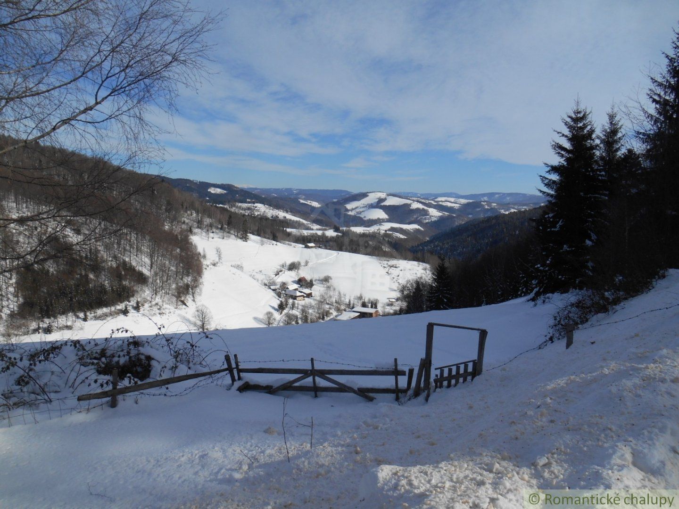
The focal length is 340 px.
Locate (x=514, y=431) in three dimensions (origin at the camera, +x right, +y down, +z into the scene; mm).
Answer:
(2084, 2118, 3998)

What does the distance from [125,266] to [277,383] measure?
5395 millimetres

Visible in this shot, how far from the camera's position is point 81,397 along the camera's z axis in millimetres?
5125

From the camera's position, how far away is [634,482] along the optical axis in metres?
2.68

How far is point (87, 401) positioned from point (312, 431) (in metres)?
3.84

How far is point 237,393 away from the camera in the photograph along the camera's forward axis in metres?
6.59

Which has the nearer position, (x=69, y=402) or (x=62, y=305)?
(x=69, y=402)

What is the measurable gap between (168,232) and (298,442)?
856 centimetres

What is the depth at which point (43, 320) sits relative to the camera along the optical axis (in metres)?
9.55

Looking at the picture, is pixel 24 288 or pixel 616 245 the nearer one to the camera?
pixel 24 288

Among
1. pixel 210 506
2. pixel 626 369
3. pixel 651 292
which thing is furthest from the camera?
pixel 651 292

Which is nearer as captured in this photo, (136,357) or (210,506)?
(210,506)

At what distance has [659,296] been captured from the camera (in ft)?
32.7

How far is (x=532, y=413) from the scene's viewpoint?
4.36 metres

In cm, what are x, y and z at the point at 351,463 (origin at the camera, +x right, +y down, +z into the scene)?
(14, 245, 392)

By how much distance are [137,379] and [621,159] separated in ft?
71.5

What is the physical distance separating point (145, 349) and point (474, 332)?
1289 centimetres

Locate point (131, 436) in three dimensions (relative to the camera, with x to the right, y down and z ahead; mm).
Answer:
(-2837, 2490, 4578)

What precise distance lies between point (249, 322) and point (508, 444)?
47.4 m

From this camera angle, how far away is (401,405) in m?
6.35

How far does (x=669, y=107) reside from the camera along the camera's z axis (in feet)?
43.0

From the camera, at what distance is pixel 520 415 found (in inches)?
174

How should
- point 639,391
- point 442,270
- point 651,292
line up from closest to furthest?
1. point 639,391
2. point 651,292
3. point 442,270
